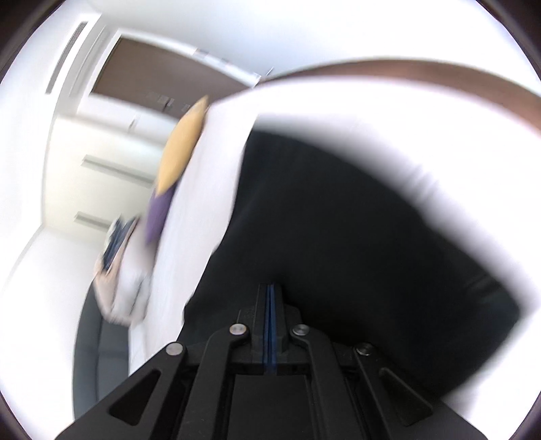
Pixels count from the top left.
The estimated depth of the spot at (225, 337) from the camera is 7 cm.
In camera coordinates, the spot at (241, 363) has a depth of 7 cm.
By my estimate, the spot at (356, 371) is 6 cm from the camera.
